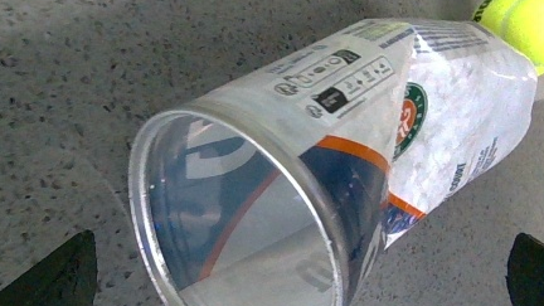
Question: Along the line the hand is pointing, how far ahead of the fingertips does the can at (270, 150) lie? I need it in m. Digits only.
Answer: 0.019

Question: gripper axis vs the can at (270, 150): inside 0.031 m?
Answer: Yes

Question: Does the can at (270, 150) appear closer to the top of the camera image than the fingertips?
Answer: Yes

